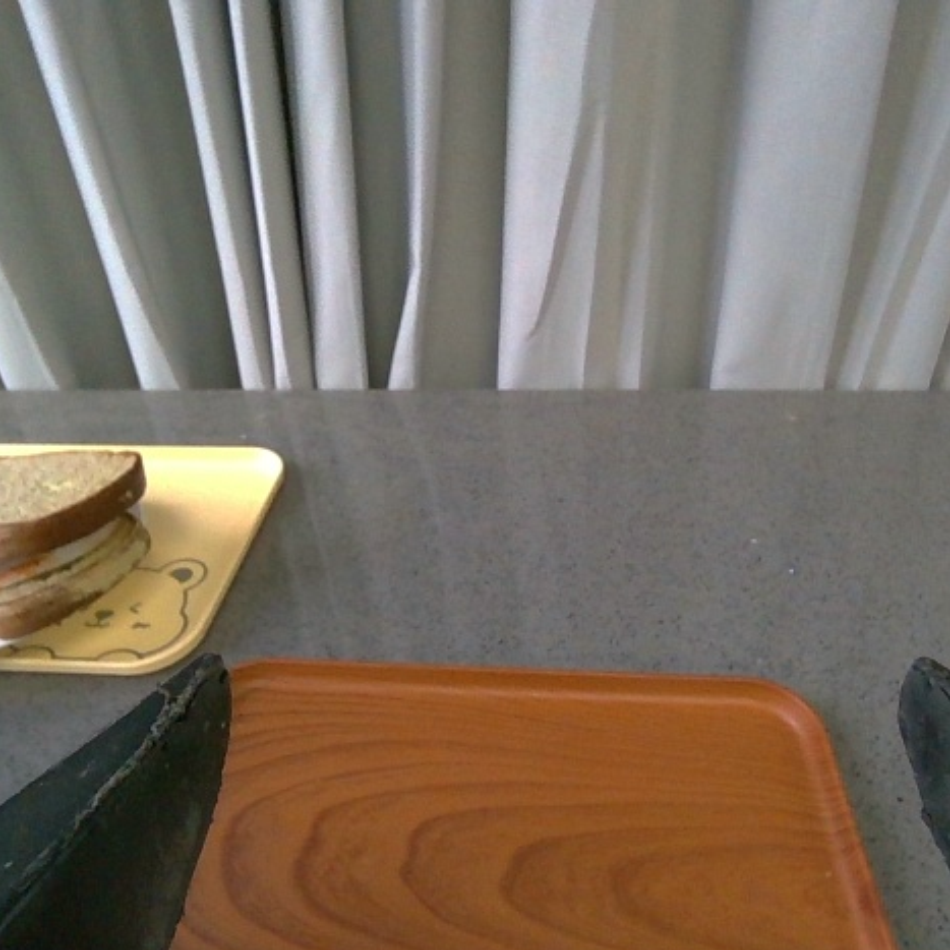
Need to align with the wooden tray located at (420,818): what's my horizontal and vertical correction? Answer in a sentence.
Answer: The planar move that aligns the end effector with the wooden tray located at (420,818) is 4.3 centimetres left and 22.7 centimetres down.
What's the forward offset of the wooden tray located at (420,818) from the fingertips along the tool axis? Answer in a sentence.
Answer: The forward offset of the wooden tray located at (420,818) from the gripper's fingertips along the approach axis is 15.8 centimetres.
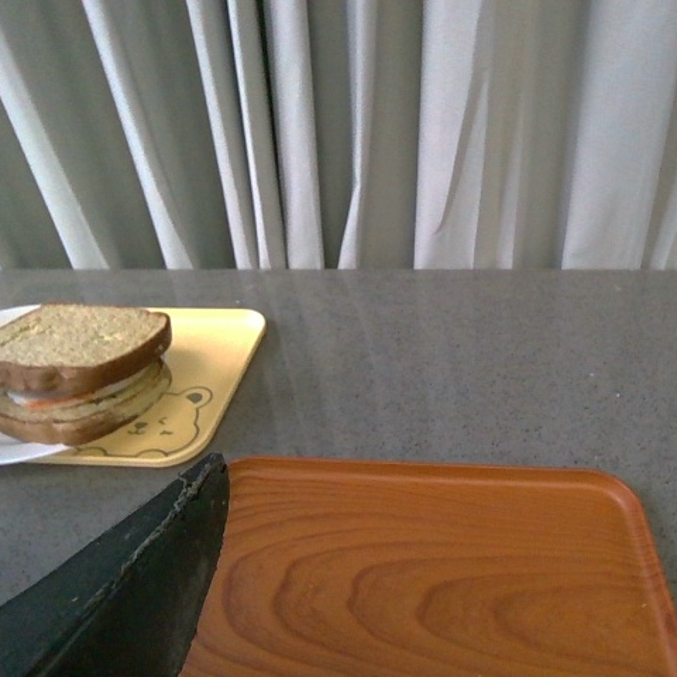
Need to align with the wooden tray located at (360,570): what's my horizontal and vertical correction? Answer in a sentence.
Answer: The planar move that aligns the end effector with the wooden tray located at (360,570) is 4.2 centimetres left and 22.6 centimetres down.
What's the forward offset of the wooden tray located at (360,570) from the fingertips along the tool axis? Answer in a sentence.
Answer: The forward offset of the wooden tray located at (360,570) from the gripper's fingertips along the approach axis is 15.6 centimetres.
